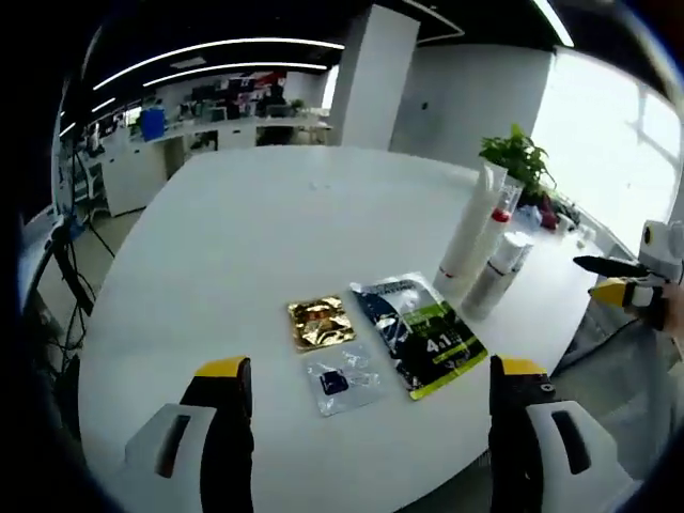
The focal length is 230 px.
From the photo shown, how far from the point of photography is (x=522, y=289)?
36.1cm

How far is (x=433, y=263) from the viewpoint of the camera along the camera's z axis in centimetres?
36.4

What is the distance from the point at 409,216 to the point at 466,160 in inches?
97.12

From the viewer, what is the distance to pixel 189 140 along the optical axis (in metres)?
2.810

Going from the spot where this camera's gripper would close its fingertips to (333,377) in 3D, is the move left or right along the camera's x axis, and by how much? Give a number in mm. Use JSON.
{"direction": "left", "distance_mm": 25}

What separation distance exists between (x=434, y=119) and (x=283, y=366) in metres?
3.269

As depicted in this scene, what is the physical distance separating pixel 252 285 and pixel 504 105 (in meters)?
2.848

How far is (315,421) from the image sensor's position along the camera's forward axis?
0.152m

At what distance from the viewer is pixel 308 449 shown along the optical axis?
0.130 m

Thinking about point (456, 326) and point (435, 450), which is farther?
point (456, 326)

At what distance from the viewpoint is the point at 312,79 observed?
157.86 inches

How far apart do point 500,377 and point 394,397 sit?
138mm

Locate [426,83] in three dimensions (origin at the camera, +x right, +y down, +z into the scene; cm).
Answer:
(89.8, -256.7, 239.3)

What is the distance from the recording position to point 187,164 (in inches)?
24.01

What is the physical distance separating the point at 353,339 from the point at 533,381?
0.608ft

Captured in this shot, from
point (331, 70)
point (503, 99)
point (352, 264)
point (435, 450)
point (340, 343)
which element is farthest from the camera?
point (331, 70)

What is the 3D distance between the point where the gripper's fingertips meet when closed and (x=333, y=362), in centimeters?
9.3

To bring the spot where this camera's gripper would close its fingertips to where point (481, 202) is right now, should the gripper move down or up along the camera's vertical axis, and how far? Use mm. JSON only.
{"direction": "up", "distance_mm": 118}

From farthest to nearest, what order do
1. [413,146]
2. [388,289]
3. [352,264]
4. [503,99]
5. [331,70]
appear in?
[331,70], [413,146], [503,99], [352,264], [388,289]

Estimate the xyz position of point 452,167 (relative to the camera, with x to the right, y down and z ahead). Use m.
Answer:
(0.550, -0.597, 1.244)

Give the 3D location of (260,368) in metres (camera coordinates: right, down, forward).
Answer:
(-0.097, 0.098, 0.179)

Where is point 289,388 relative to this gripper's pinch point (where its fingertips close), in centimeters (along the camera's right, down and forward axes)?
(-6.4, 6.1, 4.6)

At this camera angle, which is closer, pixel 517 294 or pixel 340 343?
pixel 340 343

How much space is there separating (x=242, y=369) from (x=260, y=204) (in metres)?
0.406

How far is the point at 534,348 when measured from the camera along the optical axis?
246 mm

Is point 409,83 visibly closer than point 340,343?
No

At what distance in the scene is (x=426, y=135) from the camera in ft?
8.893
